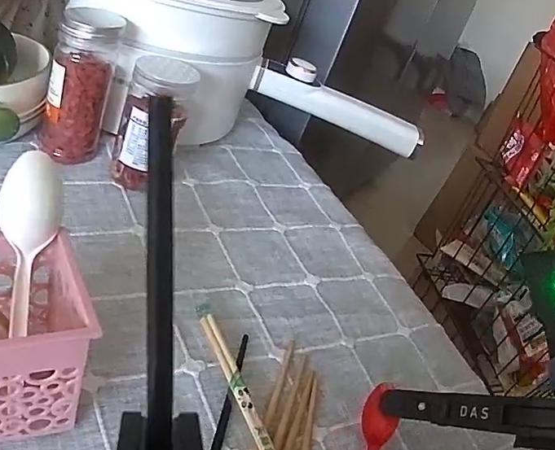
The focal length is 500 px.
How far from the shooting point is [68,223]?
387 millimetres

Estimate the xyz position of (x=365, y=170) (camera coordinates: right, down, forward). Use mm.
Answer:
(225, -140, 1259)

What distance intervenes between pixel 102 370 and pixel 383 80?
79.2 cm

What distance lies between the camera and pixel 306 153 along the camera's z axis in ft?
2.63

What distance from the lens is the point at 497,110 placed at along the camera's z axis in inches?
42.73

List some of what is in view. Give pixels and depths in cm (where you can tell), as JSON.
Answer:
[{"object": "white spoon", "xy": [28, 214], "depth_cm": 22.5}, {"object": "black chopstick", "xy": [160, 246]}, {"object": "pink basket", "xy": [15, 336]}, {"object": "grey checked table", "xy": [261, 214], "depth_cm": 50.3}]

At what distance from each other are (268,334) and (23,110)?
0.30m

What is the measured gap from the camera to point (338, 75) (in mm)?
703

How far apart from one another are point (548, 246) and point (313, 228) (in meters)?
0.26

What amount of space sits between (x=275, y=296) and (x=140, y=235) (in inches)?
4.90

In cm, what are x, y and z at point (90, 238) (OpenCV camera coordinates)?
(-15.0, 0.9, 38.5)

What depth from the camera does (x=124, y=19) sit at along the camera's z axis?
0.41 m

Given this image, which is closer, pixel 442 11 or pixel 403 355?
pixel 403 355

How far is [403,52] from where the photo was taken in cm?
92.2

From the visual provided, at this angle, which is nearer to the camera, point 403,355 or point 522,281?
point 403,355

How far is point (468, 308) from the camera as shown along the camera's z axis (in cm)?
67.9

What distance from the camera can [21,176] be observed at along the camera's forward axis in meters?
0.23

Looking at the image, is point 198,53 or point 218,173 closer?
point 198,53
